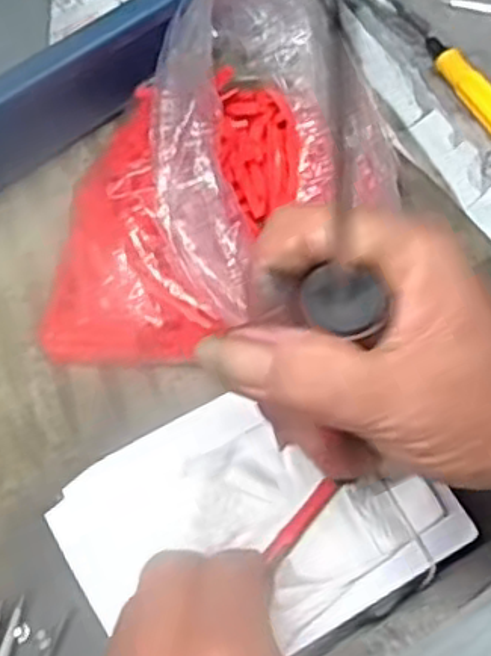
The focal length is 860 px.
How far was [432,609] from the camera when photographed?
341 mm

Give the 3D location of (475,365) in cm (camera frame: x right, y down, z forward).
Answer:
(5.8, 0.8, 22.4)

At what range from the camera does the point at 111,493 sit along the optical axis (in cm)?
34.3

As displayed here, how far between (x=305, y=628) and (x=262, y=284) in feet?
0.465

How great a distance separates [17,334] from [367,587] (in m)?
0.195

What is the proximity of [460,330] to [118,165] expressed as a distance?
218mm

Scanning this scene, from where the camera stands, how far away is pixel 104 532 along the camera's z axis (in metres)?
0.338

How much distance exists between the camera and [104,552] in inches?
13.19

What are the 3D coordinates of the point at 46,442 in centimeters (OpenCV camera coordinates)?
(-8.8, 4.9, 38.3)

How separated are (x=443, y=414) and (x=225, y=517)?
0.130 metres

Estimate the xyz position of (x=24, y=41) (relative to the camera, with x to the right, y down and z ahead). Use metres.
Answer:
(-0.129, -0.167, 0.478)

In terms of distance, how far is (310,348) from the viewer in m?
0.216

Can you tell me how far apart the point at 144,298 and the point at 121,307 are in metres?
0.012

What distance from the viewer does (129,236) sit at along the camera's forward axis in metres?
0.369

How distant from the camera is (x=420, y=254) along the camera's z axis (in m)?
0.224

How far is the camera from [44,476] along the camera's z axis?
37.7cm

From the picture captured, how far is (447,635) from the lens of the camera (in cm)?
33.3
